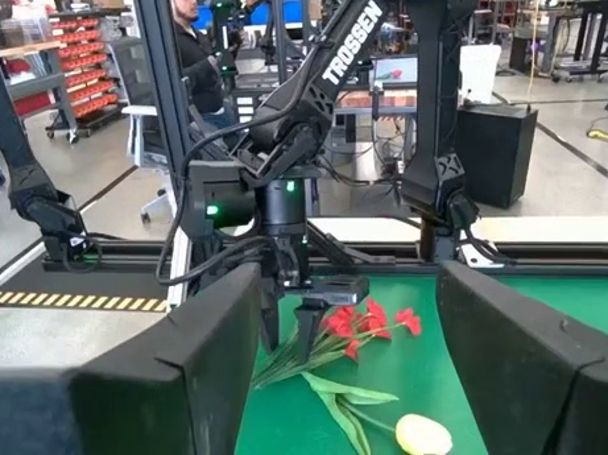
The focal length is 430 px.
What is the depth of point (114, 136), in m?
4.584
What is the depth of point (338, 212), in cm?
233.5
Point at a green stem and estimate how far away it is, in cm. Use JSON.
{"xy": [358, 413], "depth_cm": 42.6}
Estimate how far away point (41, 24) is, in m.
3.718
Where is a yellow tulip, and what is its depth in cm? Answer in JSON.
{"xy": [422, 437], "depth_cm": 37.7}
